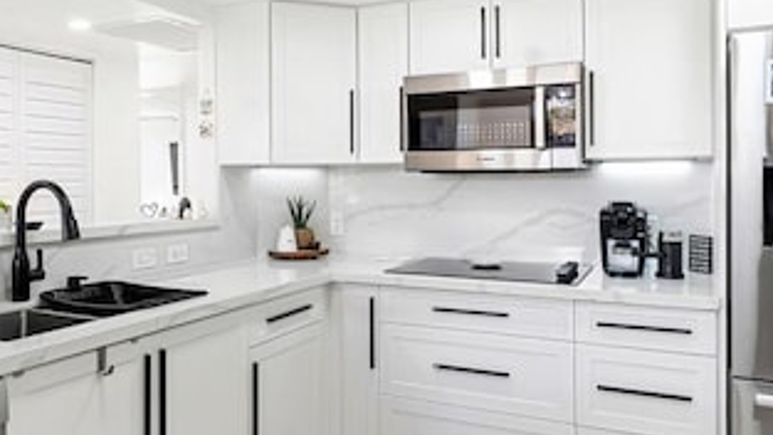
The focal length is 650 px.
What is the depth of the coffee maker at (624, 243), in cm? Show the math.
Edge pixels: (627, 200), (627, 278)
Real size ≈ 33.5 cm
Size in pixels = 278 - 200 = 78 px
Distance = focal length × real size / size in pixels = 650 × 33.5 / 78 = 279.2 cm
